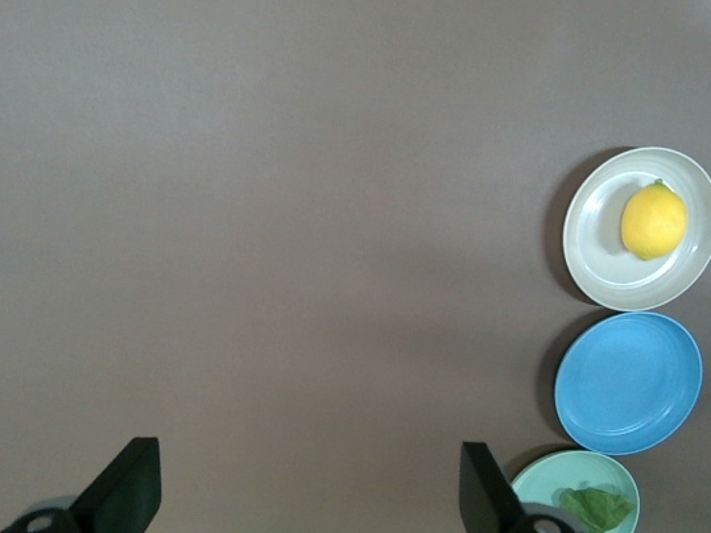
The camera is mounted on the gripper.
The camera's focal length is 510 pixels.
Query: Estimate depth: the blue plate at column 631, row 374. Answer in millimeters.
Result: 666 millimeters
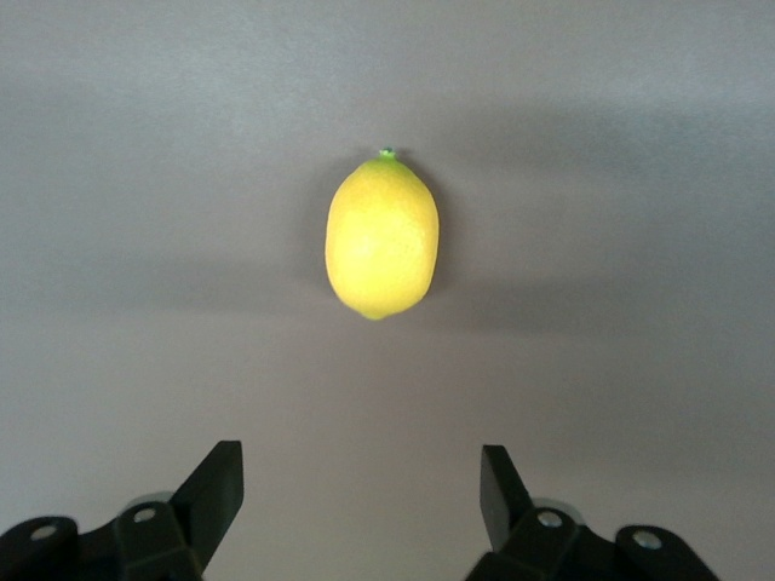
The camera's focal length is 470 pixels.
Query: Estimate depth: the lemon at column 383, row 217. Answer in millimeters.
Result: 235 millimeters
